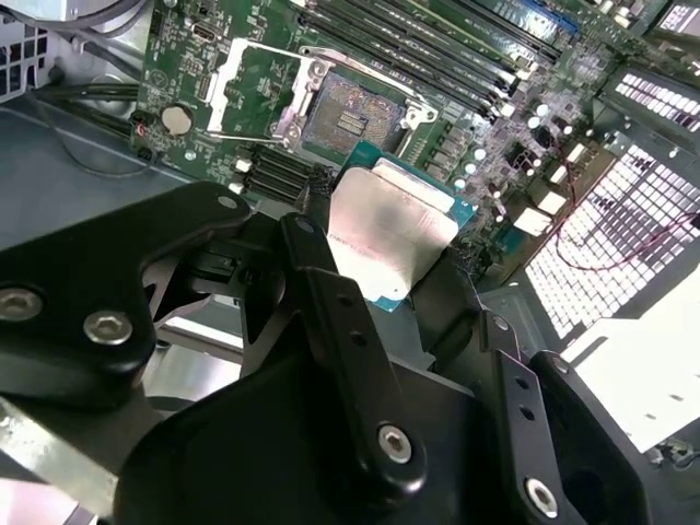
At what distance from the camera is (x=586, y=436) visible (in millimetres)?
94

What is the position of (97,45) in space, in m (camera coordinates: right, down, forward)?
(-0.172, -0.148, 0.295)

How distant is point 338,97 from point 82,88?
182 mm

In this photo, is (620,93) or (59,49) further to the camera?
(59,49)

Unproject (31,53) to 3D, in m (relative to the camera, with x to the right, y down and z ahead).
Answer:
(-0.202, -0.132, 0.274)

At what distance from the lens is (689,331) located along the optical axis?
405 mm

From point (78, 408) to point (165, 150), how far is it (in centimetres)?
29.8

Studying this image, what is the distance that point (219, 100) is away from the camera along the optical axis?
0.832 ft

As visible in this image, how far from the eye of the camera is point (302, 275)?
89 millimetres

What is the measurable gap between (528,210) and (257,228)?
0.842ft

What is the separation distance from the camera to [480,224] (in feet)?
1.155

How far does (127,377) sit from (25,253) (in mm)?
28

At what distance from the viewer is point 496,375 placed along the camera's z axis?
0.091 meters

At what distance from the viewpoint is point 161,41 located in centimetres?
27.9

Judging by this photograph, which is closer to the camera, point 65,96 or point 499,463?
point 499,463

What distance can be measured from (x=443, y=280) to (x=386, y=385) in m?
0.076

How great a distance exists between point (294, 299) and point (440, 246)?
0.242 feet

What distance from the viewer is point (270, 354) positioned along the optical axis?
91 millimetres

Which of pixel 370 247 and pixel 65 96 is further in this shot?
pixel 65 96

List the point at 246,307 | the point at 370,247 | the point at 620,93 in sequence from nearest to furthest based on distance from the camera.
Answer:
1. the point at 246,307
2. the point at 370,247
3. the point at 620,93

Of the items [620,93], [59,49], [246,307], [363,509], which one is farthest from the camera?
[59,49]

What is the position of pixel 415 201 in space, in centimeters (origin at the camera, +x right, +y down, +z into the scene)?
(2.2, -1.9, 14.1)

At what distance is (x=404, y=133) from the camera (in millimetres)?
309
